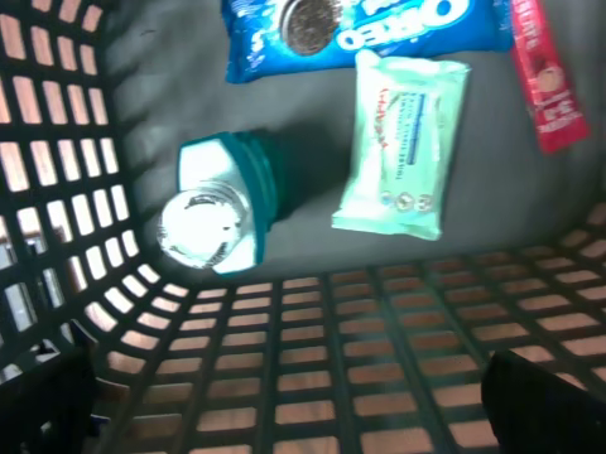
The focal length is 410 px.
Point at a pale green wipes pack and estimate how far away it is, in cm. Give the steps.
Position in the image: (399, 145)
Edge pixels: (387, 234), (414, 58)
Size in the image = √((414 − 387)² + (234 − 58)²) = 178 px
Physical size ≈ 12.6 cm
Distance from the camera = focal length × physical size ÷ size in the image = 410 × 12.6 ÷ 178 = 29.0 cm
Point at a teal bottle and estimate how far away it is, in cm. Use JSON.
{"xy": [220, 208], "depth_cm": 18.0}
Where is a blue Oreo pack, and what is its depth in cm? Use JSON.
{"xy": [365, 32], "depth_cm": 28.0}
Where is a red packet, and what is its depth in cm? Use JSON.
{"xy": [548, 82], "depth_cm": 29.6}
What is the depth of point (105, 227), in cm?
28.4
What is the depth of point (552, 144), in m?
0.305
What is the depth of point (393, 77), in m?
0.283
